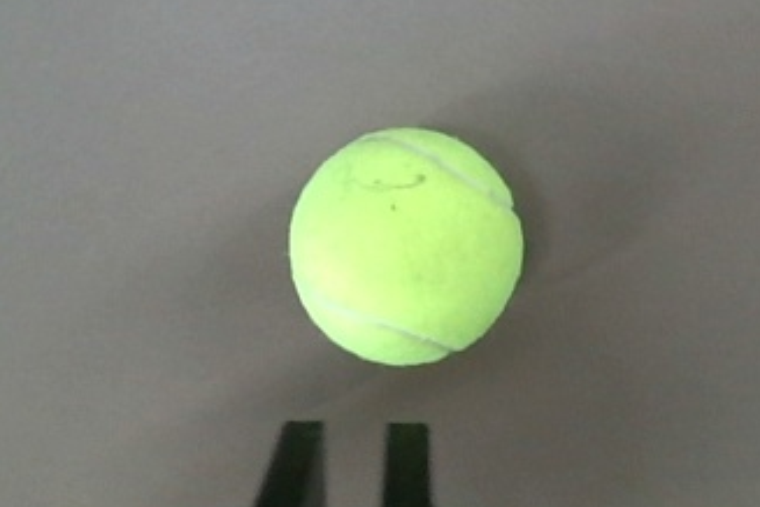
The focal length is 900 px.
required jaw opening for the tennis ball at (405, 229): 6.5 cm
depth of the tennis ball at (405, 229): 23.8 cm
